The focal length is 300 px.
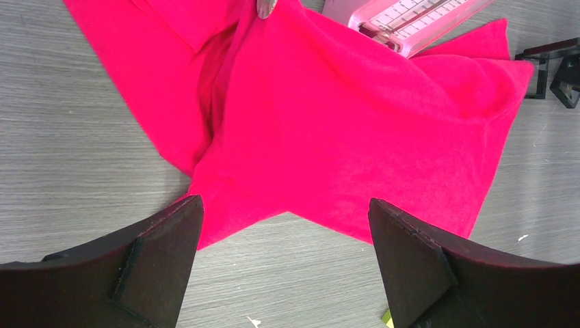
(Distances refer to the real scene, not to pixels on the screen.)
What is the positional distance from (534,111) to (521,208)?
6.70 inches

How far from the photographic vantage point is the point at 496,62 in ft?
1.30

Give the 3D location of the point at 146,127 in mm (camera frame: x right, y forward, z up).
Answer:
(-142, 290, 37)

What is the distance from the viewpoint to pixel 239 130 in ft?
0.91

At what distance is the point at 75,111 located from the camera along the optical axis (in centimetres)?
26.8

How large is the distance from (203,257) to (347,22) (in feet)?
0.95

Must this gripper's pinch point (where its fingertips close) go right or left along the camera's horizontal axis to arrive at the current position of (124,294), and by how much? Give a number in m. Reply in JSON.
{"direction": "left", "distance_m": 0.041}

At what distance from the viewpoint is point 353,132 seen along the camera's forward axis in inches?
13.90

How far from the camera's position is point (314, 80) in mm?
283

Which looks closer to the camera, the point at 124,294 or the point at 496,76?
the point at 124,294

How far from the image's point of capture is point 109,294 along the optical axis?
72 mm

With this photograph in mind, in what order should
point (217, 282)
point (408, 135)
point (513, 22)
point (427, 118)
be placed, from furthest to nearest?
point (513, 22), point (408, 135), point (427, 118), point (217, 282)

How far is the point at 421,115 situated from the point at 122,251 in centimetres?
35.4

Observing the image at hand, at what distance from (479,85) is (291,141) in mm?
265

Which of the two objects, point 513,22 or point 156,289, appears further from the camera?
point 513,22

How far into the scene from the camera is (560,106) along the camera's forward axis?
523mm

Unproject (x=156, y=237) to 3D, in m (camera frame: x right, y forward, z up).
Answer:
(-0.044, 0.097, -0.024)

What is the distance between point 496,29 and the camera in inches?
17.32

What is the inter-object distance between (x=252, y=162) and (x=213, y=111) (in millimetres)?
67

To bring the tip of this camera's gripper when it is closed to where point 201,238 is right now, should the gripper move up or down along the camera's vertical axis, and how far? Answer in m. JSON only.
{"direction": "down", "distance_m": 0.058}

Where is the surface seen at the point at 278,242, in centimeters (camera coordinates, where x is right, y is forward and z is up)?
(-1.4, 35.8, -9.5)

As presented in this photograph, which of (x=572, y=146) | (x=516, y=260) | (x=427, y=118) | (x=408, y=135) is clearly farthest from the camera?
(x=572, y=146)

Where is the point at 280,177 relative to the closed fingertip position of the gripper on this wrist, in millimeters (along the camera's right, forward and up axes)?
(-7, 168, 5)

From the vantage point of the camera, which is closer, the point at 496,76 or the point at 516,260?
the point at 516,260

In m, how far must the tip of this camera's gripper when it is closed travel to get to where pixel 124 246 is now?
0.08

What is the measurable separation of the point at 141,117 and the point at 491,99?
42.6 centimetres

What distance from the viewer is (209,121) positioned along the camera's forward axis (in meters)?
0.30
